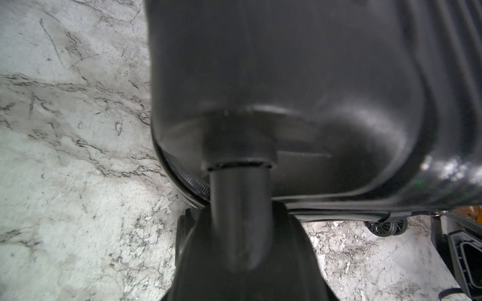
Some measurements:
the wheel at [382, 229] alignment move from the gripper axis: right: 22.3 cm, down: 14.0 cm
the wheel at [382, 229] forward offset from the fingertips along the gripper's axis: 13.1 cm
